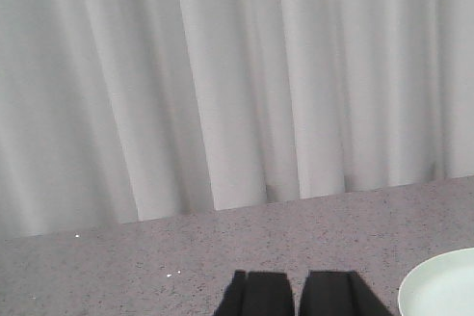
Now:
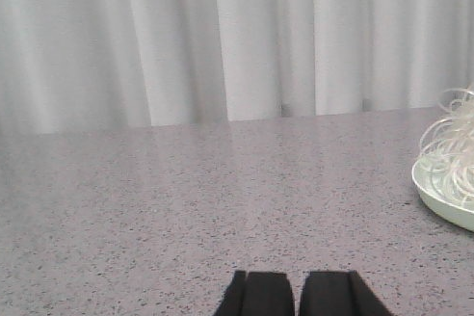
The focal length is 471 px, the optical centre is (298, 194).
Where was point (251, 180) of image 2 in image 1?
hidden
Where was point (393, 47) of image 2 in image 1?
[370, 129]
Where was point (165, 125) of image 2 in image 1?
[153, 219]
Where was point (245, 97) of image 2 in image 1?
[230, 186]
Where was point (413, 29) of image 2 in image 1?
[388, 113]
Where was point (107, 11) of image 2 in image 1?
[89, 115]
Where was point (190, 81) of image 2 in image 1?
[175, 174]
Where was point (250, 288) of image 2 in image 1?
on the gripper
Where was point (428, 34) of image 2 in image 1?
[402, 117]
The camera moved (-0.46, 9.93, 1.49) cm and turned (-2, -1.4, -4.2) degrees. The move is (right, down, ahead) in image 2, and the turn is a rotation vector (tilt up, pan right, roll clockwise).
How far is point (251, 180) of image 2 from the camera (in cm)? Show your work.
Match in image 1: hidden, so can't triangulate
Depth ~ 45.9 cm
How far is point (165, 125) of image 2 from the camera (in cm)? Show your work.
Match in image 1: (153, 219)
Lens distortion: small
Without the rotation = (153, 219) rotated by (2, 1.4, 4.2) degrees = (165, 192)
Shift in y = 192 - 125 = 67 px
Pixels from centre = 192 - 194 = -2 px
Depth = (focal length * move down - pixels from centre * move ahead) / shift = (471 * 9.93 - (-2) * 1.49) / 67 = (4677.03 - (-2.98)) / 67 = 4680.01 / 67 = 69.9 cm
